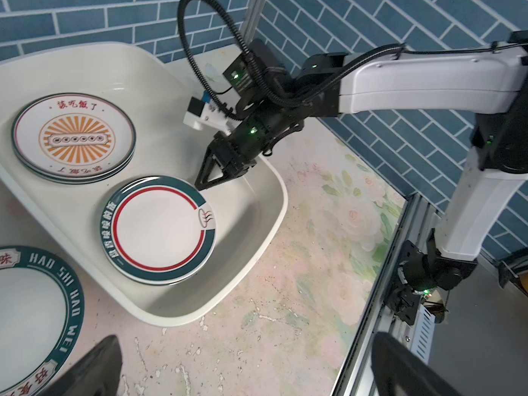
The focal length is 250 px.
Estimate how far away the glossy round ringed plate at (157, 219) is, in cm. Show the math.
True span ≈ 17.4 cm
Edge pixels: (141, 178), (175, 282)
Span in pixels = √((175 - 141)² + (282 - 178)²) = 109 px
Depth = focal length · true span / span in pixels = 250 · 17.4 / 109 = 39.9 cm
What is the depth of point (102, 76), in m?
0.505
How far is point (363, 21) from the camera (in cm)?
66.4
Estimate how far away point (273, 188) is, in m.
0.475
